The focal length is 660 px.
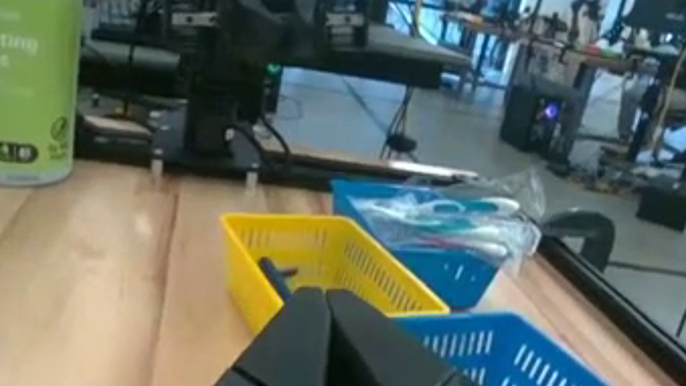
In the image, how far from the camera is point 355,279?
512mm

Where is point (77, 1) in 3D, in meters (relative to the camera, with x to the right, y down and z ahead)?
(-0.243, -0.176, 0.578)

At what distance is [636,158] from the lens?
16.152 ft

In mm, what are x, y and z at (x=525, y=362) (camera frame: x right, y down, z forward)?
(111, 105, 418)

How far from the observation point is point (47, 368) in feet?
1.180

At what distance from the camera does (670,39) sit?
4.563 metres

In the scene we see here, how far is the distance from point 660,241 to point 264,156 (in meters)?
3.566

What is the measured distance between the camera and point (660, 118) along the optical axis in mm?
4806

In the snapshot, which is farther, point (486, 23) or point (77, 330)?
point (486, 23)

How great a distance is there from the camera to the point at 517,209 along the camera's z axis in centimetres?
56.6

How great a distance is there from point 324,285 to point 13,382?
249 mm

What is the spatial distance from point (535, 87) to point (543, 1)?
694mm

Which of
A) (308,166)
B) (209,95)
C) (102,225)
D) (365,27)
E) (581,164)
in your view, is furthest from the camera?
(581,164)

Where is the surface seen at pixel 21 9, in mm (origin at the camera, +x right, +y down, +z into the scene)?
(-277, -158, 537)

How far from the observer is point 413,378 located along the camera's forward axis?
2.89 inches

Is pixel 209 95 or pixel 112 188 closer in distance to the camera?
pixel 112 188

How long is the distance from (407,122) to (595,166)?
12.283 ft

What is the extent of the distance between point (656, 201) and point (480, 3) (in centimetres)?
200.8

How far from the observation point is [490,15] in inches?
204.62

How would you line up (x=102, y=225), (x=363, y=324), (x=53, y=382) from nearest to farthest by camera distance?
1. (x=363, y=324)
2. (x=53, y=382)
3. (x=102, y=225)

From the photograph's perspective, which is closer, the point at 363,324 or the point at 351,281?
the point at 363,324

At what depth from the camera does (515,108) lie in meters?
5.202

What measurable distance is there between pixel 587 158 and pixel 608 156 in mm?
175
